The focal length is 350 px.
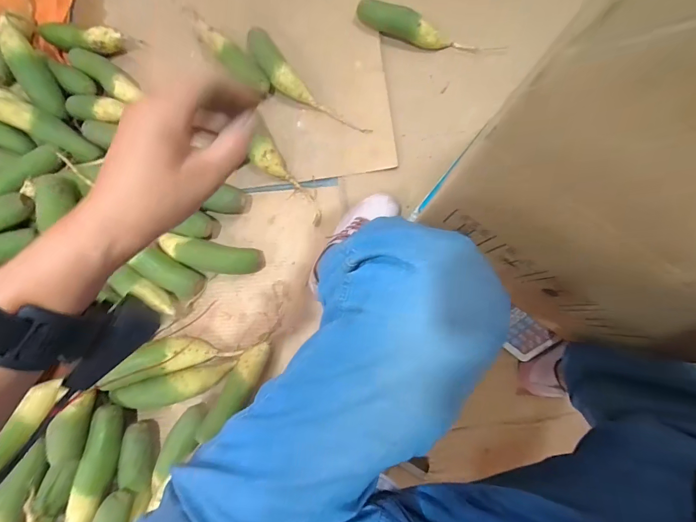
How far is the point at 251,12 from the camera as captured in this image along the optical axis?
0.791m

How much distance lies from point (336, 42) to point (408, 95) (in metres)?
0.212

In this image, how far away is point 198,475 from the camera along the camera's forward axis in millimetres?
301

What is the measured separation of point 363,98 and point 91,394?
767mm

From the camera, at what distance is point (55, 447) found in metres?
0.570

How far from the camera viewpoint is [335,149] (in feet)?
2.392

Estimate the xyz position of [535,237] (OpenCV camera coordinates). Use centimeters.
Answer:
(19.0, -2.5, 35.5)

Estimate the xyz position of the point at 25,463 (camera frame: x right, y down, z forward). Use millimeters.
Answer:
(-511, 320, 547)

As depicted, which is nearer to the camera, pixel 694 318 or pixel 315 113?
pixel 694 318

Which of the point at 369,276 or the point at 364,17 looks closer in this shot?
the point at 369,276

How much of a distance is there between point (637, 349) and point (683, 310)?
0.383 ft

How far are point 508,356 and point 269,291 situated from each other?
1.541ft

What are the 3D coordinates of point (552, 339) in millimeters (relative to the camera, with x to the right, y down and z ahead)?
(344, 132, 595)

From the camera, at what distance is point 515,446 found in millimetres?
651

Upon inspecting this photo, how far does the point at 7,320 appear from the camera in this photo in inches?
7.10

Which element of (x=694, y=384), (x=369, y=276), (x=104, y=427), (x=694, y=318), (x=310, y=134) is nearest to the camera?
(x=369, y=276)

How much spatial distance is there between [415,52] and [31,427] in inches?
39.53

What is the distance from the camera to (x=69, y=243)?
7.50 inches

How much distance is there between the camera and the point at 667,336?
350 mm

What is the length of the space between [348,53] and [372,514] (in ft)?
2.697

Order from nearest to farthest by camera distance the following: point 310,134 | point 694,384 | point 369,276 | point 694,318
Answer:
1. point 369,276
2. point 694,318
3. point 694,384
4. point 310,134

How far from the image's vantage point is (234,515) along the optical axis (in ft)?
0.928

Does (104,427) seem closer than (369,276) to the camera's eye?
No
